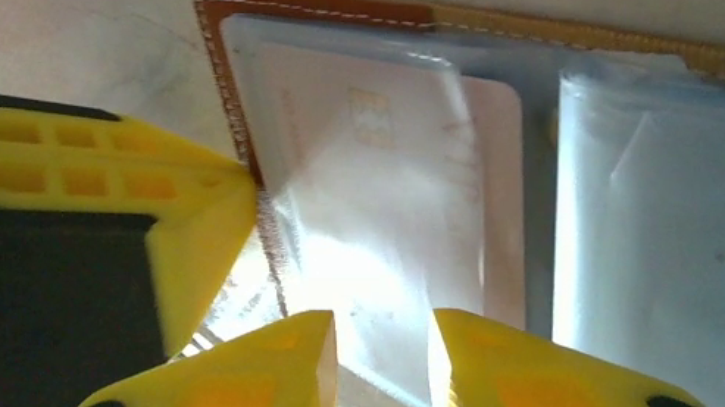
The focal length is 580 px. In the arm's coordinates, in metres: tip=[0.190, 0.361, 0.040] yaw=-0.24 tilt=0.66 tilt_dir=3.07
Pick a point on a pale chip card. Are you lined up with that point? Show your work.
Pale chip card: at (380, 165)
Where the gripper would land if lowered vertically: (459, 251)
Offset right in the image ≈ -0.018 m
Offset up in the image ≈ 0.012 m
Image right, in the arm's axes = (cos(yaw), sin(yaw)) = (cos(-0.24), sin(-0.24)) = (0.971, -0.238)
Image up, in the arm's axes = (-sin(yaw), cos(yaw)) = (0.238, 0.971)
Move = offset right · image right + offset up · image up = -0.018 · (0.971, -0.238) + 0.012 · (0.238, 0.971) = (-0.015, 0.016) m
Target = tip + move = (0.190, 0.361) + (-0.015, 0.016) = (0.175, 0.377) m
Length of the move = √((-0.015)² + 0.016²) = 0.022 m
Lined up (within 0.02 m)? 0.022 ≥ 0.02, so no
